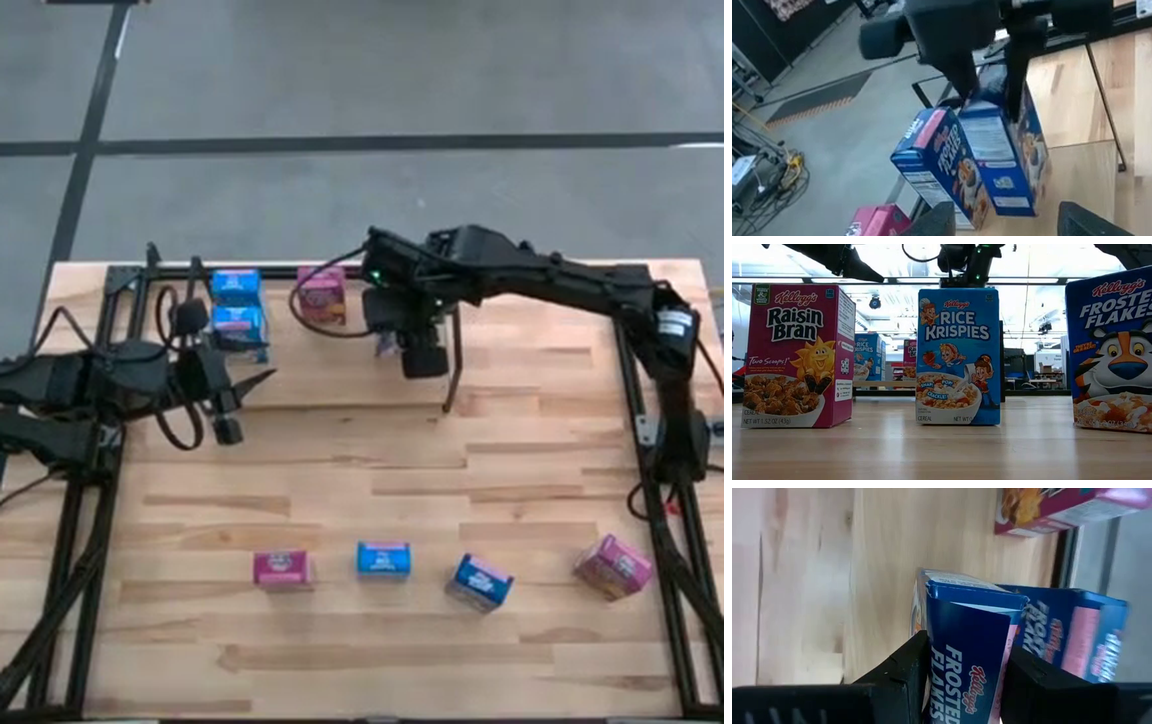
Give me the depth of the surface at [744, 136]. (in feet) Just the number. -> 12.8
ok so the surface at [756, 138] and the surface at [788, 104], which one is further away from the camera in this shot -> surface at [788, 104]
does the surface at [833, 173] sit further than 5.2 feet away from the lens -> yep
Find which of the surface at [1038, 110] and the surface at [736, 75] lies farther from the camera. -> surface at [736, 75]
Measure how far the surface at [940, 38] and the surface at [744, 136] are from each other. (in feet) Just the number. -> 13.7
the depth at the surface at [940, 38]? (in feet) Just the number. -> 0.7
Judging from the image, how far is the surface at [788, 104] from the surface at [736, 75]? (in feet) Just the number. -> 4.4
